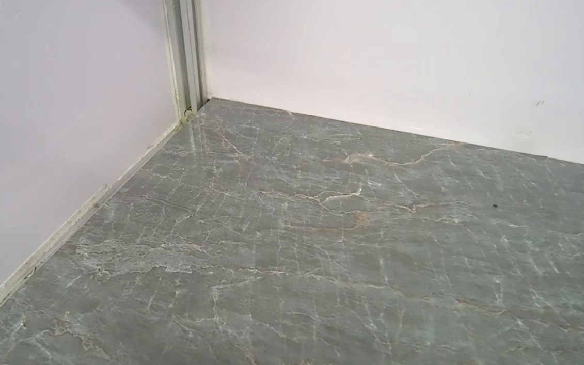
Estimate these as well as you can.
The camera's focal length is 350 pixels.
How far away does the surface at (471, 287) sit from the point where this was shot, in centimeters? Looks like 26.3cm.
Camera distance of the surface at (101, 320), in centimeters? Roughly 21.0cm from the viewpoint.
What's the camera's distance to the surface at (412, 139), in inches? Its depth is about 16.4in.
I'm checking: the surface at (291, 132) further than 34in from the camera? No
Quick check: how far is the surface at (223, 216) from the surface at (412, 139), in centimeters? Just about 23.5cm.
